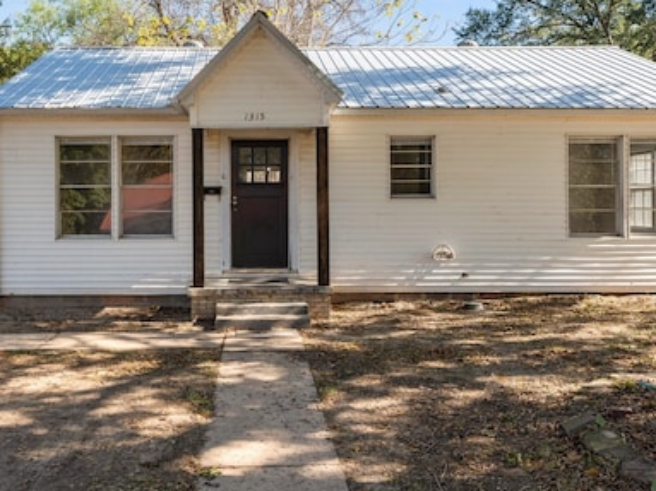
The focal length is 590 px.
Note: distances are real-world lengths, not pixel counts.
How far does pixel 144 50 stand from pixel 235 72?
15.2 ft

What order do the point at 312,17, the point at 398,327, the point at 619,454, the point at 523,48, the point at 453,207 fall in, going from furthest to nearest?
the point at 312,17
the point at 523,48
the point at 453,207
the point at 398,327
the point at 619,454

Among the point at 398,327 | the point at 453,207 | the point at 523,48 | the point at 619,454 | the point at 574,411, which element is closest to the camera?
the point at 619,454

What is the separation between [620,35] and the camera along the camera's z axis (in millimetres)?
25095

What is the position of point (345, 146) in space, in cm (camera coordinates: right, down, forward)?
(25, -159, 943)

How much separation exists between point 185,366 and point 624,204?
7.73m

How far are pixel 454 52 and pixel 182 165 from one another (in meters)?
6.58

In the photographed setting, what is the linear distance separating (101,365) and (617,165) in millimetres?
8602

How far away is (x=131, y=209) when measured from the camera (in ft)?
30.3

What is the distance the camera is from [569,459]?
13.2ft

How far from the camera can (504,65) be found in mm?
11683

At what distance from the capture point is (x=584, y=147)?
1019 cm

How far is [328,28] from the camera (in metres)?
22.1

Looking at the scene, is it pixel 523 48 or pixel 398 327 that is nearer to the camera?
pixel 398 327

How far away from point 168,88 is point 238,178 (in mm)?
2016

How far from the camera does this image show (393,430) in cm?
456

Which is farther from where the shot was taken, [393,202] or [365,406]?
[393,202]

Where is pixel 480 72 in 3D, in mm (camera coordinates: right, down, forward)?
(2778, -3212, 11150)

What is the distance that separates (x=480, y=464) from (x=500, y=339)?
12.5 feet

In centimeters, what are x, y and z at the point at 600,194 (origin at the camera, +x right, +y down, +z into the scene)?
(445, -87, 1032)

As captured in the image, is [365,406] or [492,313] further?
[492,313]

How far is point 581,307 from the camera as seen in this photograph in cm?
971

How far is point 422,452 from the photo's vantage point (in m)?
4.16
